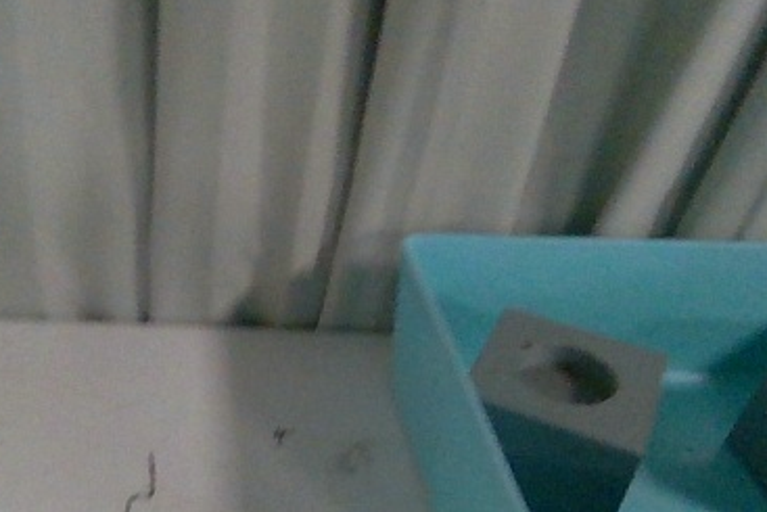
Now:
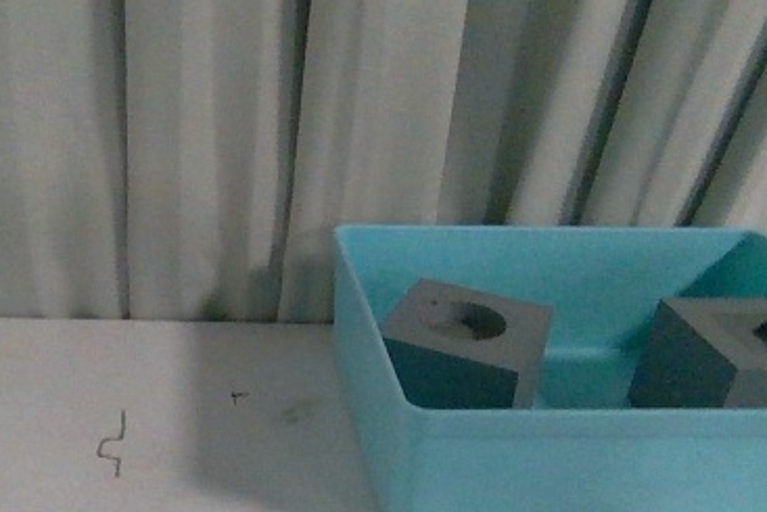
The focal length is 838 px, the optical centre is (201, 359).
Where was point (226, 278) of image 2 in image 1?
[264, 280]
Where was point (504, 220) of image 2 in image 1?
[592, 223]
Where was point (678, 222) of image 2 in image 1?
out of view
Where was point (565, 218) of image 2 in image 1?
[663, 224]
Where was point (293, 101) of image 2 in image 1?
[362, 83]
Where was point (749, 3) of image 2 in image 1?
out of view
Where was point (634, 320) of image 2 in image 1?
[728, 342]
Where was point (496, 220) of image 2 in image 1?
[582, 223]
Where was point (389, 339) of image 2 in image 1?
[487, 404]
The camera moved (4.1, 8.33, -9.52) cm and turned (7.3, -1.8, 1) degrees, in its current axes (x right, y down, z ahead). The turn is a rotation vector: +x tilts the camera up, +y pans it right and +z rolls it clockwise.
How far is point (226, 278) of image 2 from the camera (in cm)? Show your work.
In image 1: (264, 280)
Lens distortion: small
Corrected for the turn = (264, 280) rotated by (-7.3, 1.8, -1) degrees = (290, 386)
Parallax in y = 386 - 278 = 108 px
Pixels from centre = 386 - 359 = 27 px
Depth = (focal length · move down - pixels from centre · move ahead) / parallax = (838 · 8.33 - 27 · (-9.52)) / 108 = (6980.54 - (-257.04)) / 108 = 7237.58 / 108 = 67.0 cm
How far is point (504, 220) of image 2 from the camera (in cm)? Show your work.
In image 1: (592, 223)
Lens distortion: small
Corrected for the turn = (592, 223) rotated by (-7.3, 1.8, -1) degrees = (618, 323)
Parallax in x = 618 - 504 = 114 px
Pixels from centre = 618 - 201 = 417 px
Depth = (focal length · move right - pixels from centre · move ahead) / parallax = (838 · 4.1 - 417 · (-9.52)) / 114 = (3435.8 - (-3969.84)) / 114 = 7405.64 / 114 = 65.0 cm
